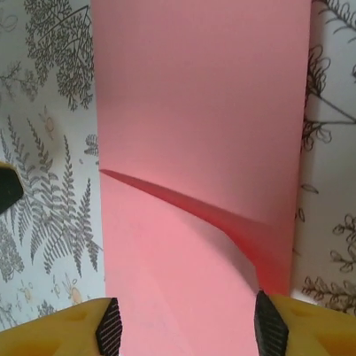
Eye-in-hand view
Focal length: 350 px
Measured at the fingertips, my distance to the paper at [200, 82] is 7 cm.
